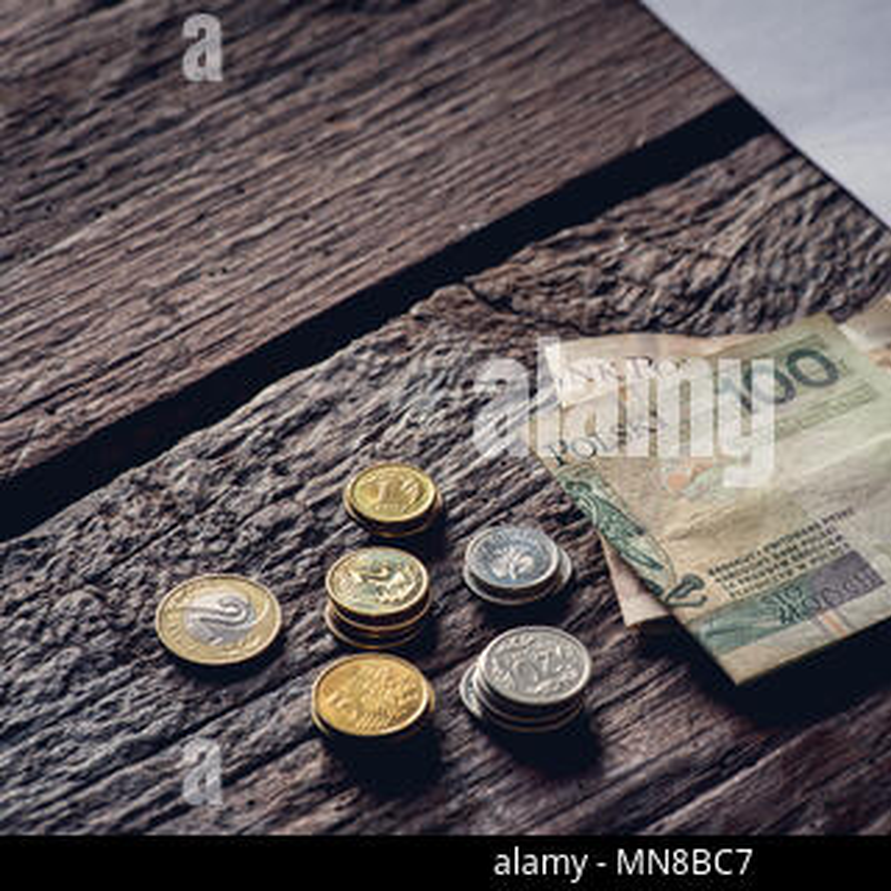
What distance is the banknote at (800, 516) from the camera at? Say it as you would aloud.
thirty-five centimetres
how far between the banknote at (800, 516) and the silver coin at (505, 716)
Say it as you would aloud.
seven centimetres
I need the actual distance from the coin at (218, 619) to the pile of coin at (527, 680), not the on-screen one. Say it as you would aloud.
five centimetres
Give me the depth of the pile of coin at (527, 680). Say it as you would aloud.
thirty-two centimetres
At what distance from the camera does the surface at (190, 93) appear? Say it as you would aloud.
forty-two centimetres
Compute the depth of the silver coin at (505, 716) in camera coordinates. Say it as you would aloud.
thirty-two centimetres
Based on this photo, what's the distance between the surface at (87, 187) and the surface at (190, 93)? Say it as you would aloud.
three centimetres
